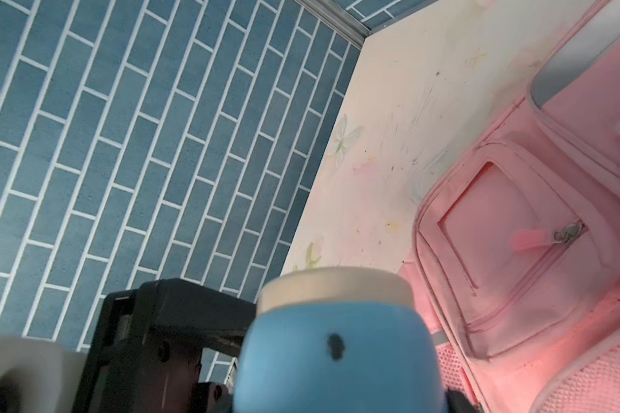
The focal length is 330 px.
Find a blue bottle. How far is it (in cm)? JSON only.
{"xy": [337, 371], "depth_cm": 7.4}
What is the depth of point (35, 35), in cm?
51.5
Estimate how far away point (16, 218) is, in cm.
53.9
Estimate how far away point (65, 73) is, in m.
0.538
